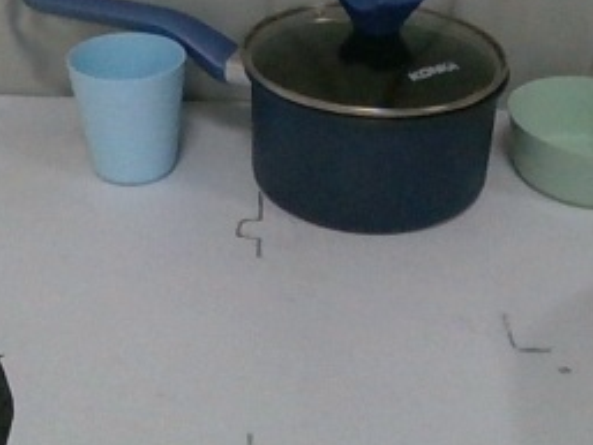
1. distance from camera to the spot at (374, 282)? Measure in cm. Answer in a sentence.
The distance between the lens and the spot at (374, 282) is 54.2 cm.
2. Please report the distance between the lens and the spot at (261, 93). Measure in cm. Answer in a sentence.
The spot at (261, 93) has a depth from the camera of 56.0 cm.
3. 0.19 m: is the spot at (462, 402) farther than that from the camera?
Yes
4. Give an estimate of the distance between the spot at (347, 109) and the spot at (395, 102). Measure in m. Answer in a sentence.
From the spot at (347, 109) to the spot at (395, 102) it is 0.029 m.
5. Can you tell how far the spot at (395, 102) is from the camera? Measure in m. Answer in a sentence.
Along the camera's viewing axis, the spot at (395, 102) is 0.529 m out.
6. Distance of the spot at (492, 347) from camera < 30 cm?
No
